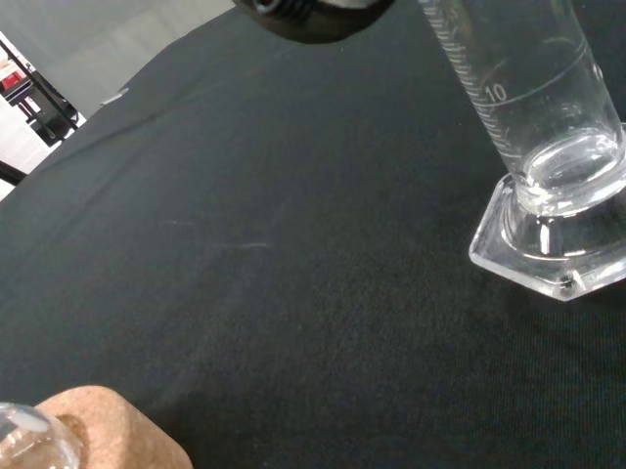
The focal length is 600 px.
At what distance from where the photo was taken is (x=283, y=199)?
0.28 metres

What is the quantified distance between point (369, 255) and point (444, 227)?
0.092 feet

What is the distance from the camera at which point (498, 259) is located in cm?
17.0

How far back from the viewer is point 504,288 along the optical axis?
164 millimetres

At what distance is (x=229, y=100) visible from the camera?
1.555 feet

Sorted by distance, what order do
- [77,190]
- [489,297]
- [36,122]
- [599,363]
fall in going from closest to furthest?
[599,363]
[489,297]
[77,190]
[36,122]

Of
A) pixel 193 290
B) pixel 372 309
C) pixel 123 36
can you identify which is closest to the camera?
pixel 372 309

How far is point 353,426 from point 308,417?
16 millimetres

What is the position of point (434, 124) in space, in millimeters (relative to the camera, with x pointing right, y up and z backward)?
(51, 48, -258)

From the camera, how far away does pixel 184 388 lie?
20.9cm

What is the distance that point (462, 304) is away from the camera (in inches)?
6.62

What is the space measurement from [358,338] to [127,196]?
288mm

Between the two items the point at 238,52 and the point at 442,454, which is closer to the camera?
the point at 442,454

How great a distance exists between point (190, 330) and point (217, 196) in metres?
0.11

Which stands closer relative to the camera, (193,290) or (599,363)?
(599,363)

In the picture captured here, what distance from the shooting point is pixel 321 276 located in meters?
0.22

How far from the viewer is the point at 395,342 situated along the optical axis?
17.0 centimetres

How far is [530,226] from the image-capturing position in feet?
0.54

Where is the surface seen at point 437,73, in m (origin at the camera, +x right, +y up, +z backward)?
(0.060, 0.080, -0.297)

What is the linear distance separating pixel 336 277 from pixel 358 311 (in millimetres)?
23

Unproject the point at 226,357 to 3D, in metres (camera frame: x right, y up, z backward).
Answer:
(-0.031, -0.043, -0.209)

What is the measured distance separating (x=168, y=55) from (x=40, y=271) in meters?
0.50

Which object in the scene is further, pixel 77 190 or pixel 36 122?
pixel 36 122
